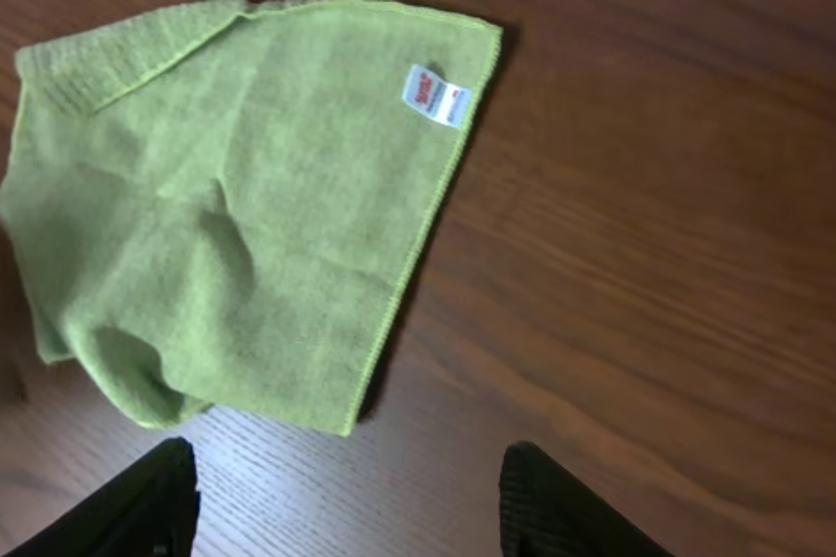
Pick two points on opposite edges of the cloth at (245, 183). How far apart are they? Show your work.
Real span ~ 23.8 cm
Endpoints: (237, 407), (252, 6)
Apparent span = sqrt((252 - 237)**2 + (407 - 6)**2) = 401 px
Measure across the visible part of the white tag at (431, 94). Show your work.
Real span ~ 3.7 cm
Endpoints: (408, 83), (466, 112)
Apparent span = sqrt((466 - 408)**2 + (112 - 83)**2) = 65 px
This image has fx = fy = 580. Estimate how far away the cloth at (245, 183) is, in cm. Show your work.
Distance = focal length * real span / apparent span = 580 * 23.8 / 401 = 34.4 cm
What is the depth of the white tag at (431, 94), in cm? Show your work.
Distance = focal length * real span / apparent span = 580 * 3.7 / 65 = 33.0 cm
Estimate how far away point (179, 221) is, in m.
0.34
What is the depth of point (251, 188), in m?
0.34
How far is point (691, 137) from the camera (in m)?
0.28
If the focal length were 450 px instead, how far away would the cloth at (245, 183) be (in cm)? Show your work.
Distance = focal length * real span / apparent span = 450 * 23.8 / 401 = 26.7 cm
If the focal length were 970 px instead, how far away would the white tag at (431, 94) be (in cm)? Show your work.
Distance = focal length * real span / apparent span = 970 * 3.7 / 65 = 55.2 cm
